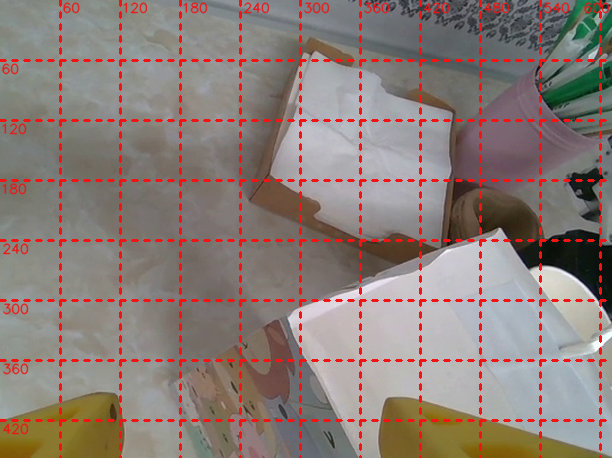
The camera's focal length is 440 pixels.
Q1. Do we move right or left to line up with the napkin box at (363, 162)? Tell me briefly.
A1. Right, judging by the image.

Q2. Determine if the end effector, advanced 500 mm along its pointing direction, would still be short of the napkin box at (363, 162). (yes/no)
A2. No

